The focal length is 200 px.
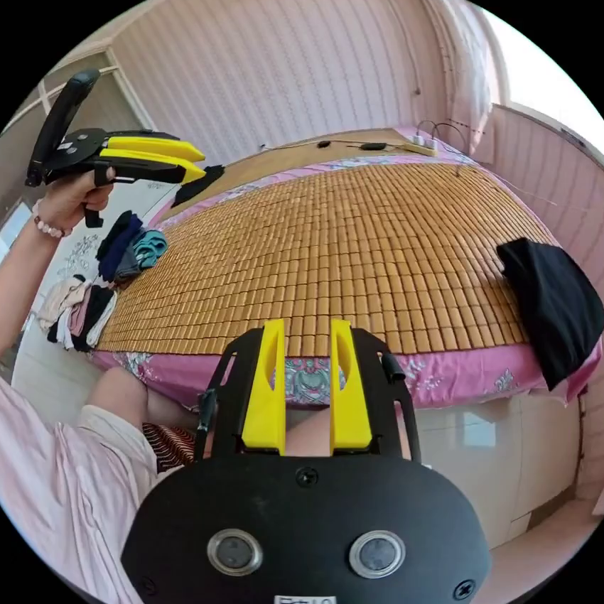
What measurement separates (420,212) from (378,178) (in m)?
0.313

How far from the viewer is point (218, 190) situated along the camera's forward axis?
1279mm

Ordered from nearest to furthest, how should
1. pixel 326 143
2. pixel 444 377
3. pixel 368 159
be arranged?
pixel 444 377, pixel 368 159, pixel 326 143

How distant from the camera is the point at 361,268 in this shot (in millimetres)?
453

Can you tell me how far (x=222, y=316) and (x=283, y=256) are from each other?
23.3cm

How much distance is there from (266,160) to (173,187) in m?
1.056

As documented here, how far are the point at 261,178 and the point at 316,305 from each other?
107.9cm

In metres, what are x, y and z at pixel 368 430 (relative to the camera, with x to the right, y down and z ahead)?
(0.023, 0.043, 0.056)

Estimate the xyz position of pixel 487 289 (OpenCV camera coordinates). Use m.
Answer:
(0.411, -0.040, 0.327)

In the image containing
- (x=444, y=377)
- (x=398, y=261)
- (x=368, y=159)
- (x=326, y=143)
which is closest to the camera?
(x=444, y=377)

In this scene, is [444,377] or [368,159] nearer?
[444,377]

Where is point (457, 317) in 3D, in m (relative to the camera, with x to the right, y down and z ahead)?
(0.306, 0.024, 0.319)

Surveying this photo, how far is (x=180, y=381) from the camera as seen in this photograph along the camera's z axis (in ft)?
1.534

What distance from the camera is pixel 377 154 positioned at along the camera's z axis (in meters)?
0.938

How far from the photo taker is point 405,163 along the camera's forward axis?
800 millimetres

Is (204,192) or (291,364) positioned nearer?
(291,364)

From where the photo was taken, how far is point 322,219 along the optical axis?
62.6cm

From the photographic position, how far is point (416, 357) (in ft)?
1.012

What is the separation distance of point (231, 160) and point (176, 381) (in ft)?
6.981

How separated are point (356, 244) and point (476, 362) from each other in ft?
1.291

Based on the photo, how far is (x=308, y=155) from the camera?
3.875ft

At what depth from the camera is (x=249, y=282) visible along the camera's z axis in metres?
0.540

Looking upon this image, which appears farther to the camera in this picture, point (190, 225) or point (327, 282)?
point (190, 225)
